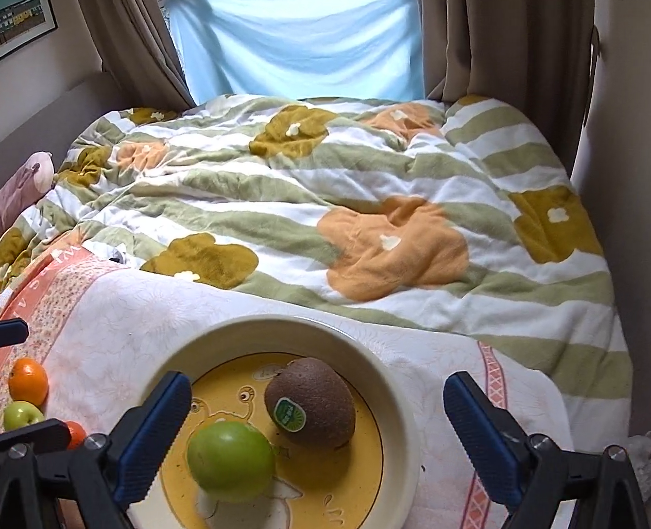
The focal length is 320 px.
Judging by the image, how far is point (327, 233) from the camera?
22.69 inches

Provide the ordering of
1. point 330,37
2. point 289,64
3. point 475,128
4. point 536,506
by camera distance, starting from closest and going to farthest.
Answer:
1. point 536,506
2. point 475,128
3. point 330,37
4. point 289,64

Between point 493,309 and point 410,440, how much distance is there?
0.342 m

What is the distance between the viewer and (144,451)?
6.6cm

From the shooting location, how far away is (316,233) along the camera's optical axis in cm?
57.8

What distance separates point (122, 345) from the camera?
0.852ft

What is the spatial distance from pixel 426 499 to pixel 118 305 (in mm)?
347

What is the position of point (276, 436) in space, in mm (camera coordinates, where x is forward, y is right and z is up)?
(191, -33, -116)

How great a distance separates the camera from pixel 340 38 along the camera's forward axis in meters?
1.057

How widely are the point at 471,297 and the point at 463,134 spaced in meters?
0.559

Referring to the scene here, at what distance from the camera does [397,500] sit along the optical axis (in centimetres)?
13.5

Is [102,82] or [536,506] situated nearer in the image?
[536,506]

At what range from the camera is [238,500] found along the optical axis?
140 mm

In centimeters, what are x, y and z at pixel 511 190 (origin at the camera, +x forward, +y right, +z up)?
(63.3, 43.3, 18.0)

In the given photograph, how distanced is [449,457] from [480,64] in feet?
3.216

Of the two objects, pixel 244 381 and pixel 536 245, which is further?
pixel 536 245

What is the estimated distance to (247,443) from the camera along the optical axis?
149 millimetres

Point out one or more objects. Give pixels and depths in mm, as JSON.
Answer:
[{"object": "plate", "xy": [397, 425], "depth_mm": 168}]
